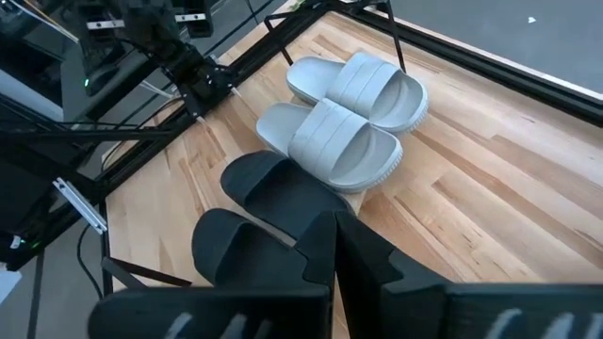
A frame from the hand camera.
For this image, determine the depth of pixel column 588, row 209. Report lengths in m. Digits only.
0.334
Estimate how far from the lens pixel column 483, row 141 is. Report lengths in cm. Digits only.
41.7
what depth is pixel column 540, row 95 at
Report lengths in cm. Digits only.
41.2
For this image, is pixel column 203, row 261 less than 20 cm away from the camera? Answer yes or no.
No.
